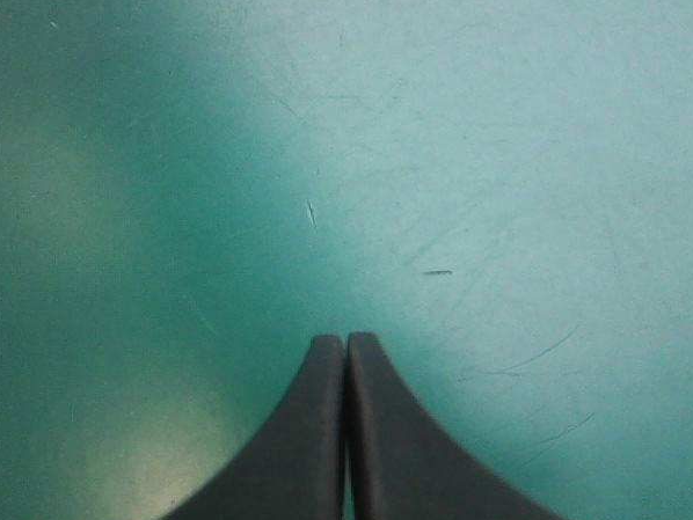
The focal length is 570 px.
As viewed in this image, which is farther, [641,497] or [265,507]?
[641,497]

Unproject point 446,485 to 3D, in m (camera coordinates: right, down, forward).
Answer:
(0.012, 0.026, 0.068)

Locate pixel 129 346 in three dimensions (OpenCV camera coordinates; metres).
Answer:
(-0.077, 0.031, 0.206)

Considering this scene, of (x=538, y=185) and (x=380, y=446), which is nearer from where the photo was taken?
(x=380, y=446)

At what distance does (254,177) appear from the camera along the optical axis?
21.1 centimetres

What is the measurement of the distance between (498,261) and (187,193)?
0.116m

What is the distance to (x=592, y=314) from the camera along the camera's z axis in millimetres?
194

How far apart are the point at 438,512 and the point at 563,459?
0.475ft

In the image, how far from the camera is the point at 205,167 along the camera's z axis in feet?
0.701

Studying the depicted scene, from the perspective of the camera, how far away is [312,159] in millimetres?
210

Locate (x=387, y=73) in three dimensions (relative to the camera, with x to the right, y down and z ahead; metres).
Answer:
(0.015, -0.070, 0.212)

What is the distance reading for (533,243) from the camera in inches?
7.83

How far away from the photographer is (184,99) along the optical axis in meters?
0.219

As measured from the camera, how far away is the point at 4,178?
0.219 metres

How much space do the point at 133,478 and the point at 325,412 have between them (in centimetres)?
14.1

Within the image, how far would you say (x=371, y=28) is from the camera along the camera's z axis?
216 millimetres

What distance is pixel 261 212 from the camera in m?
0.209

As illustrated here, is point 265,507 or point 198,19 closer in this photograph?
point 265,507

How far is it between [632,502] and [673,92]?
0.138 meters

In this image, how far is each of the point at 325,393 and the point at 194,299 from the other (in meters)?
0.125

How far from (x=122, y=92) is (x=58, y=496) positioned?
14.8 centimetres
